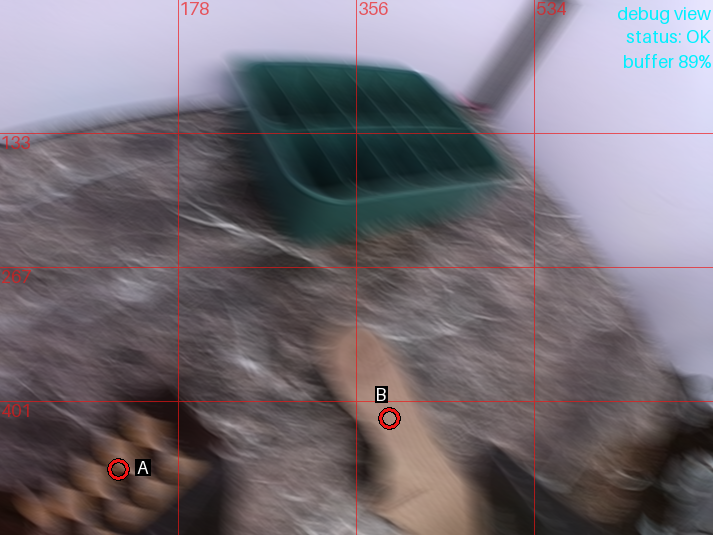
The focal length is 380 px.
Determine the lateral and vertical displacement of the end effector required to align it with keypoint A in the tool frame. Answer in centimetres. left: 16.1 and down: 12.7
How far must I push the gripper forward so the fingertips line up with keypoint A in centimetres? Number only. 7.2
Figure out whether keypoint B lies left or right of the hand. right
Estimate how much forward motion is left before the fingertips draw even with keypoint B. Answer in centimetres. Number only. 16.6
